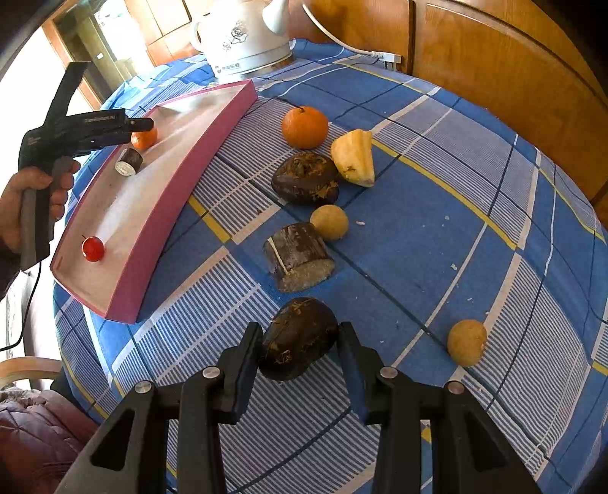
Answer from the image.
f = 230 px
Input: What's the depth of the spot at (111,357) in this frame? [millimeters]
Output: around 139 millimetres
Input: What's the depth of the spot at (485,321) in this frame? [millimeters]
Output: around 119 millimetres
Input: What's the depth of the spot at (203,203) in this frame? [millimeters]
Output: around 182 millimetres
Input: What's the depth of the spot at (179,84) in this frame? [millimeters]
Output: around 345 millimetres
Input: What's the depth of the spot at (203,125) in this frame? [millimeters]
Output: around 241 millimetres
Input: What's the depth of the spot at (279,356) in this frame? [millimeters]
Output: around 100 millimetres
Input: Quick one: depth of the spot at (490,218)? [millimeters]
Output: around 145 millimetres
